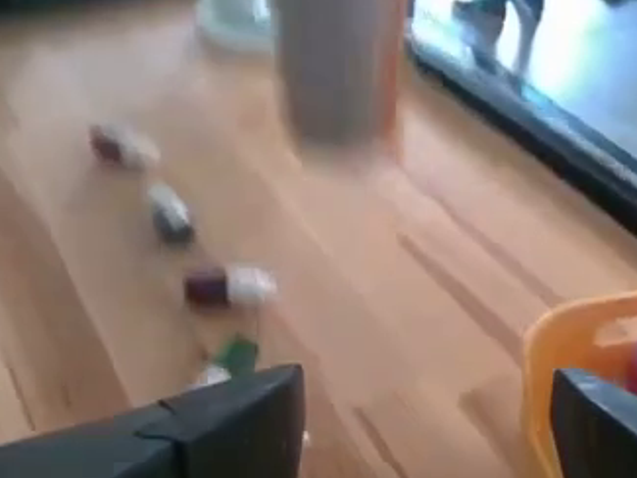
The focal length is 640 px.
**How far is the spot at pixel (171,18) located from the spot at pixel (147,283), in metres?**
0.333

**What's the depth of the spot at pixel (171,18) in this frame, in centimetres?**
60.8

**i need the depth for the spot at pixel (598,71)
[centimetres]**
236.2

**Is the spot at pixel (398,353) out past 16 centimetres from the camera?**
yes

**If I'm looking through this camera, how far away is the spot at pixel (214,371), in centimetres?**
30.1

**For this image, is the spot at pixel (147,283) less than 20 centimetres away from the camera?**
no

